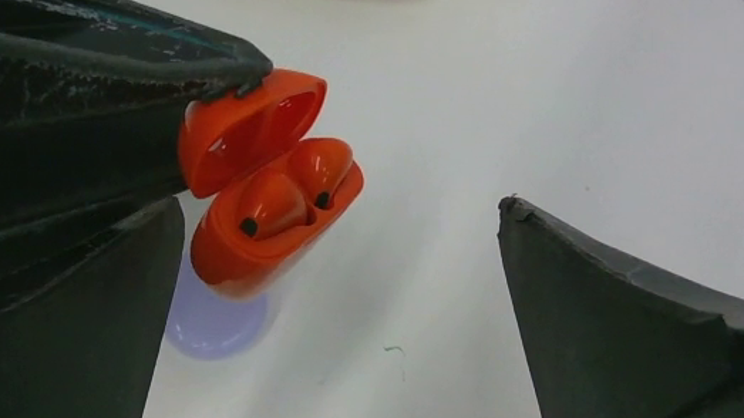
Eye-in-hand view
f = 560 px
[INFO] L/R of the glossy red charging case seen at (245, 260) w.r.t. gripper: left
